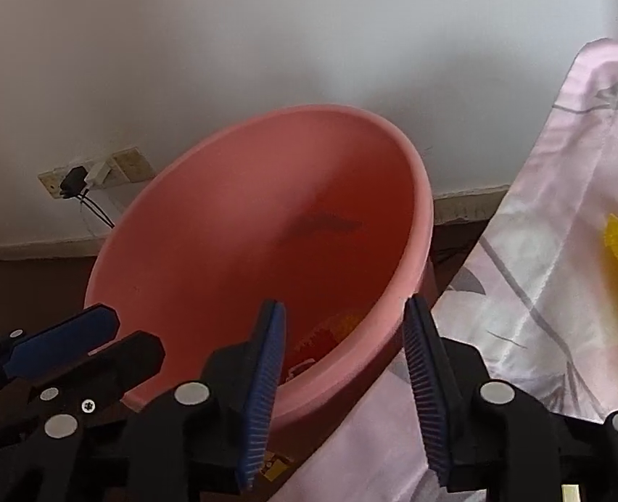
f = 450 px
Q: Check the photo: how much farther is the spot at column 128, row 186 than the spot at column 205, row 89 in inches?
A: 10.0 inches.
Q: Can you tell me whether the spot at column 46, row 62 or the spot at column 417, row 14 is closer to the camera?
A: The spot at column 417, row 14.
Q: distance the spot at column 568, row 322 and the spot at column 415, row 83
In inches, please.
A: 21.5 inches.
Q: For the spot at column 424, row 54 and the spot at column 568, row 322, whose distance to the camera is larger?
A: The spot at column 424, row 54.
Q: What depth does the camera see the spot at column 415, row 83 at in inches?
A: 24.8 inches.
Q: Can you estimate how far the spot at column 424, row 54 is from the spot at column 417, row 14 in inches?
A: 2.5 inches.
Q: How far is the spot at column 46, row 62 away from the spot at column 205, row 89 in inches?
A: 14.9 inches.
